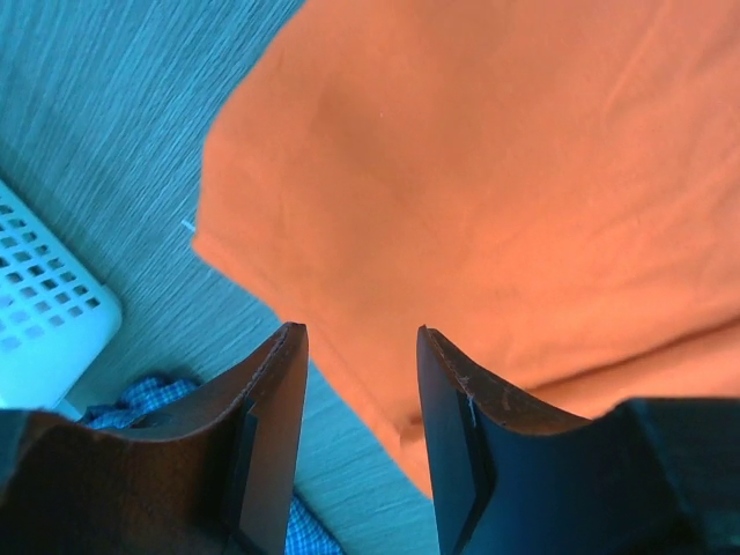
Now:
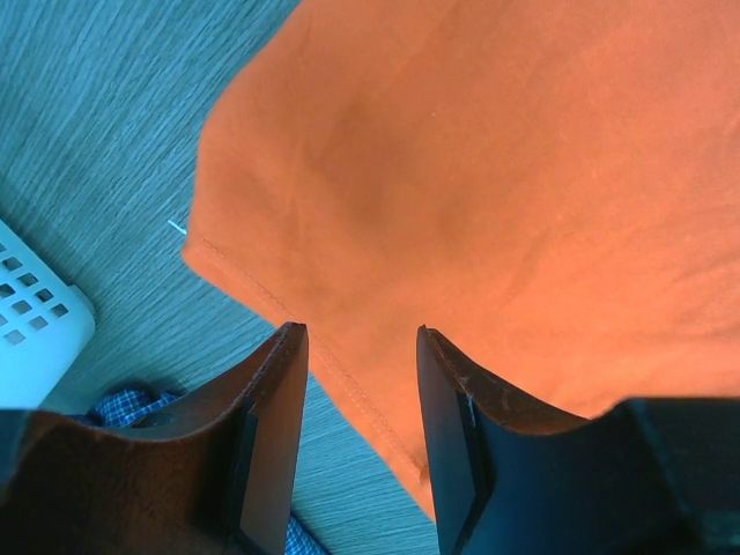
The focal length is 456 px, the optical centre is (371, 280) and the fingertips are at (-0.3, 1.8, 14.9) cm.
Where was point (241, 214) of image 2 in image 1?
[238, 208]
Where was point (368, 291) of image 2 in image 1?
[346, 268]
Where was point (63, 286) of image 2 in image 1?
[96, 285]
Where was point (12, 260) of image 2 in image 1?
[54, 261]
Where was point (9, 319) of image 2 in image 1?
[53, 306]
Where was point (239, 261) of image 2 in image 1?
[239, 249]
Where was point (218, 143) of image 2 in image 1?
[219, 150]
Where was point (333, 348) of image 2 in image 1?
[319, 322]
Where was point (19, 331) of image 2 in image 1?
[60, 316]
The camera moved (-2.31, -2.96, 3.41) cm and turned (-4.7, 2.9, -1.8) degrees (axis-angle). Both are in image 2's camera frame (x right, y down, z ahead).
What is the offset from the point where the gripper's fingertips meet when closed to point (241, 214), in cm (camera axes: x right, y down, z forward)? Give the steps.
Same point in image 1: (238, 208)
Lens distortion: small
With the camera's turn undone = (238, 208) rotated by (4.7, -2.9, 1.8) degrees = (213, 163)
Disparity in y = 163 - 214 = -51 px
Pixels from centre = 163 - 280 = -117 px
Depth = (focal length * move down - pixels from centre * move ahead) / disparity = (456 * (-2.96) - (-117) * 3.41) / (-51) = (-1349.76 - (-398.97)) / (-51) = -950.79 / (-51) = 18.6 cm
Right of the camera = (x - centre x) * depth / focal length = (241 - 371) * 18.6 / 456 = -5.3 cm
Down from the camera = (y - centre y) * depth / focal length = (214 - 280) * 18.6 / 456 = -2.7 cm
Offset = (right, down, depth) - fingertips = (-5.3, -2.7, 18.6) - (-0.3, 1.8, 14.9) = (-5.0, -4.5, 3.7) cm
Is that point where the fingertips would close? no
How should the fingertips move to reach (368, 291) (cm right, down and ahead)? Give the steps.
Same point in image 1: (346, 268)
Lens distortion: small
With the camera's turn undone = (346, 268) rotated by (4.7, -2.9, 1.8) degrees = (324, 229)
Disparity in y = 229 - 291 = -62 px
Pixels from centre = 229 - 280 = -51 px
Depth = (focal length * move down - pixels from centre * move ahead) / disparity = (456 * (-2.96) - (-51) * 3.41) / (-62) = (-1349.76 - (-173.91)) / (-62) = -1175.85 / (-62) = 19.0 cm
Right of the camera = (x - centre x) * depth / focal length = (368 - 371) * 19.0 / 456 = -0.1 cm
Down from the camera = (y - centre y) * depth / focal length = (291 - 280) * 19.0 / 456 = 0.5 cm
Offset = (right, down, depth) - fingertips = (-0.1, 0.5, 19.0) - (-0.3, 1.8, 14.9) = (0.2, -1.3, 4.1) cm
Is that point where the fingertips would close? no
